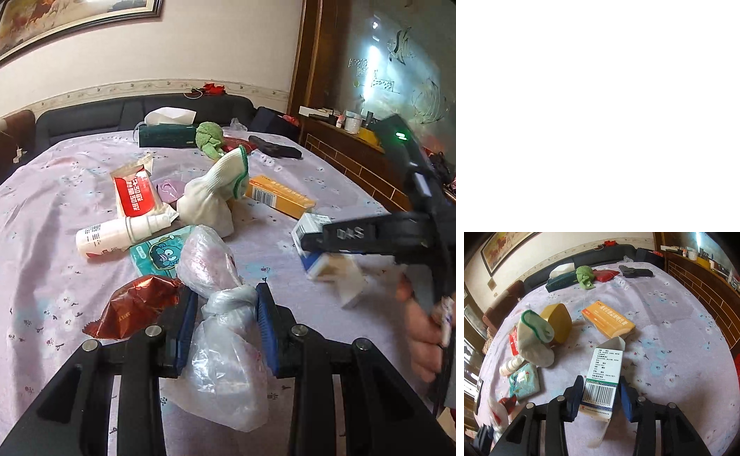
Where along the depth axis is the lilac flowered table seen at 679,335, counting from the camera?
14.5 cm
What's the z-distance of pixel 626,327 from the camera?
14.9 cm
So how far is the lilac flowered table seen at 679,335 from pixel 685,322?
4.7 cm
